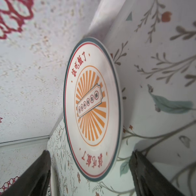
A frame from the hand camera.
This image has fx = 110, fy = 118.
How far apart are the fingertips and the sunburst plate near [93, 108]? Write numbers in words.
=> Seven centimetres.
